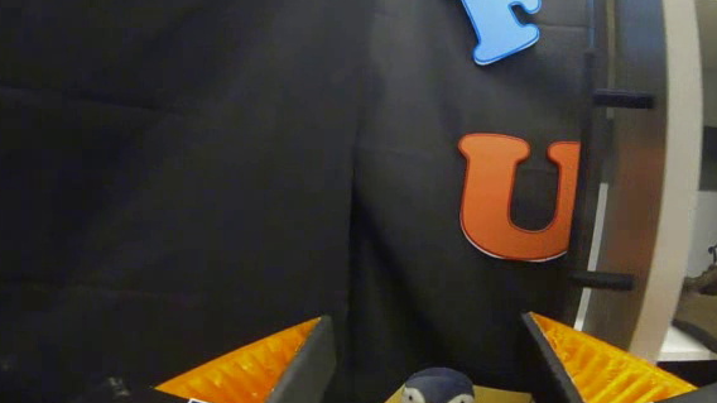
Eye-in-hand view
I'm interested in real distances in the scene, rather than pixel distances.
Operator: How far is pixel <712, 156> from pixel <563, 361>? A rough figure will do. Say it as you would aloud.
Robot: Sixty-five centimetres
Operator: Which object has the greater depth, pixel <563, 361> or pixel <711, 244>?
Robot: Pixel <711, 244>
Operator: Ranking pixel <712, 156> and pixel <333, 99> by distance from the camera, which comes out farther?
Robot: Pixel <333, 99>
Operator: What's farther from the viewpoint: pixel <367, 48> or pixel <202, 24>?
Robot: Pixel <367, 48>
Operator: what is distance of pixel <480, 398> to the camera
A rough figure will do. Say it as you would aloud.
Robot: Seventy-five centimetres
